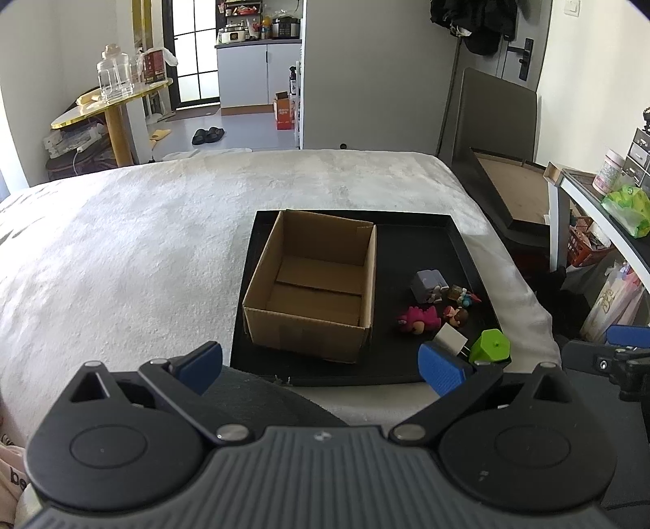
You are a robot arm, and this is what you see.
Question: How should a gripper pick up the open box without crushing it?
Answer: Gently pinch one side wall

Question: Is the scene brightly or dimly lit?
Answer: Brightly lit

Question: Find out if the surface at (461,137) is farther than 40 cm from the camera
Answer: yes

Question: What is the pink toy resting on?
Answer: The black tray

